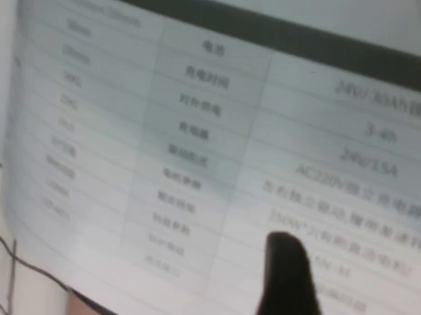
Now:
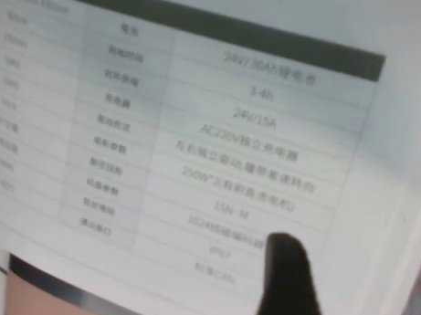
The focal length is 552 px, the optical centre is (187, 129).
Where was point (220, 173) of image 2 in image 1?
[317, 221]
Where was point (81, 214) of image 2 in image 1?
[145, 250]
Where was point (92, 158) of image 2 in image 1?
[160, 192]
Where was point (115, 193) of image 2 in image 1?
[186, 232]
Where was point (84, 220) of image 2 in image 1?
[148, 257]
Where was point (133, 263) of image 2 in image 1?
[206, 314]
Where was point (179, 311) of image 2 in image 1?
out of view
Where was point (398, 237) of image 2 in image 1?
out of view
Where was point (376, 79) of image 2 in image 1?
out of view
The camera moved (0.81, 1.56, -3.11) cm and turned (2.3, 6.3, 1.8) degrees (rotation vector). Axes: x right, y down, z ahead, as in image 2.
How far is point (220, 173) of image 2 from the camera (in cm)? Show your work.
Same point in image 1: (317, 221)
Lens distortion: small
Without the rotation = (317, 221) rotated by (-2.3, -6.3, -1.8) degrees = (258, 239)
Shift in y = 239 - 173 = 66 px
Pixels from centre = 239 - 129 = 110 px
Depth = (focal length × move down - pixels from centre × move ahead) / shift = (552 × 1.56 - 110 × (-3.11)) / 66 = (861.12 - (-342.1)) / 66 = 1203.22 / 66 = 18.2 cm
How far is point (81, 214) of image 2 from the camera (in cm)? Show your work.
Same point in image 1: (145, 250)
Lens distortion: small
Without the rotation = (145, 250) rotated by (-2.3, -6.3, -1.8) degrees = (87, 278)
Shift in y = 278 - 214 = 64 px
Pixels from centre = 278 - 129 = 149 px
Depth = (focal length × move down - pixels from centre × move ahead) / shift = (552 × 1.56 - 149 × (-3.11)) / 64 = (861.12 - (-463.39)) / 64 = 1324.51 / 64 = 20.7 cm
